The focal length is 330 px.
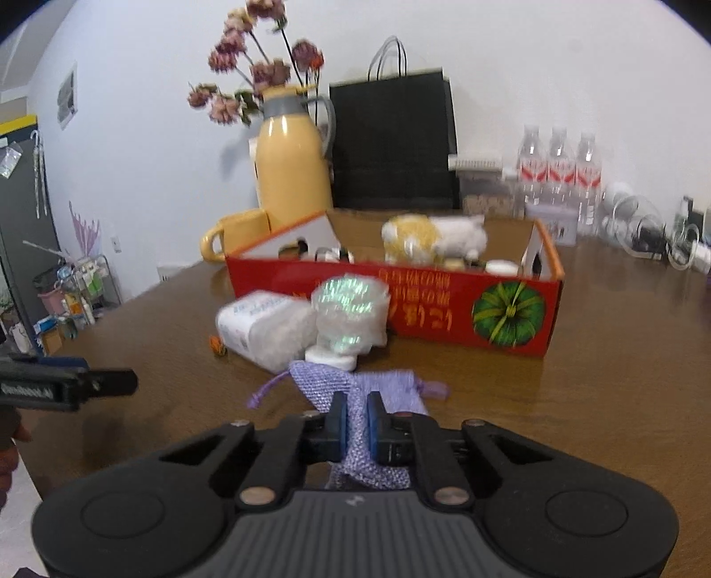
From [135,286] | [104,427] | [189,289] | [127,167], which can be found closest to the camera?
[104,427]

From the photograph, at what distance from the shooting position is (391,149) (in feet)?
1.934

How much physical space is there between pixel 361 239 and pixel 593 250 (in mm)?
425

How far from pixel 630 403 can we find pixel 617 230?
0.533 m

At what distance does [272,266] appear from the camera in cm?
31.1

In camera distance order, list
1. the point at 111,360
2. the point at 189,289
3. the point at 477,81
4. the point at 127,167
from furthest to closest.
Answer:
the point at 127,167 → the point at 477,81 → the point at 189,289 → the point at 111,360

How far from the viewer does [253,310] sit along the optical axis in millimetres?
271

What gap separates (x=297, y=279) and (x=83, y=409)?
25.7cm

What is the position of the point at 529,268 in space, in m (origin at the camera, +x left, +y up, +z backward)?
(-0.210, 0.064, -0.360)

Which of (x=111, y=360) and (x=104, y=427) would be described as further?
(x=111, y=360)

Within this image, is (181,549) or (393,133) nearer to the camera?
(181,549)

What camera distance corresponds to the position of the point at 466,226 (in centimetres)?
34.2

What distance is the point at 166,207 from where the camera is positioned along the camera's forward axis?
42.14 inches

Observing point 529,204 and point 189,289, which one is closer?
point 189,289

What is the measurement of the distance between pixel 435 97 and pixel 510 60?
0.224m

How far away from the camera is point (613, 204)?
483mm

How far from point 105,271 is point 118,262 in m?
0.133

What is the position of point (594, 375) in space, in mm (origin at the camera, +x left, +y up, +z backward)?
(-193, -44, -215)

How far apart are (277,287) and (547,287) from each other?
9.57 inches

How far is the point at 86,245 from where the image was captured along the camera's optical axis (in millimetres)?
1494

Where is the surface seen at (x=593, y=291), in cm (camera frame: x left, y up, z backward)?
(-30.2, 3.8, -34.1)

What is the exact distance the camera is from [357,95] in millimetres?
564

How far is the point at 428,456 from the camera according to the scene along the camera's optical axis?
0.070 m
